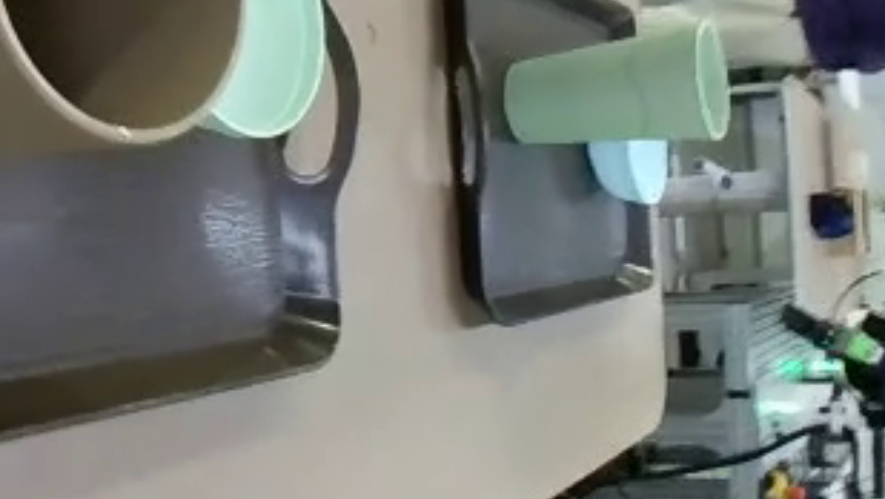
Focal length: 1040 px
Query: If you measured the sage green cup near (654, 84) with a tape, what would you get along its longest side? No need to be exact. Reply in plain English.
Result: Roughly 7 inches at its longest.
Query: The tan cup near (44, 1) — depth? No need to be exact. Reply in plain English.
Result: The camera is 12 inches from the tan cup near (44, 1).
Query: Width across the sage green cup near (654, 84), please. No need to be exact. Reply in plain English.
Result: Best guess: 3 inches.
Query: How far away does the sage green cup near (654, 84) sit from the point where this was shot? No need to be exact. Reply in plain English.
Result: It's roughly 28 inches from the lens.
Query: What is the distance between the tan cup near (44, 1) and the light blue bowl near (628, 170), measured point to point? No need to be exact. Reply in plain English.
Result: My estimate is 26 inches.
